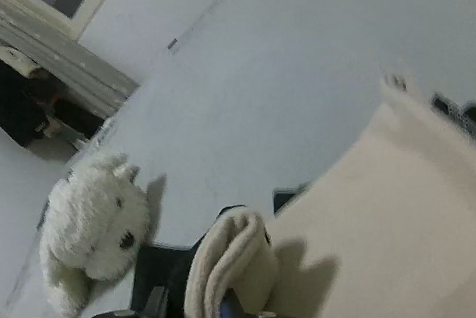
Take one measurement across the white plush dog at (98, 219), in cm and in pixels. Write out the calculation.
Real size ≈ 17.7 cm
Edge pixels: (43, 272), (135, 185)
Size in pixels = sqrt((135 - 43)^2 + (272 - 185)^2) = 127 px
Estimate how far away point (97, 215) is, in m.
0.470
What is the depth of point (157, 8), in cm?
222.0
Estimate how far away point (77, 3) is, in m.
2.341
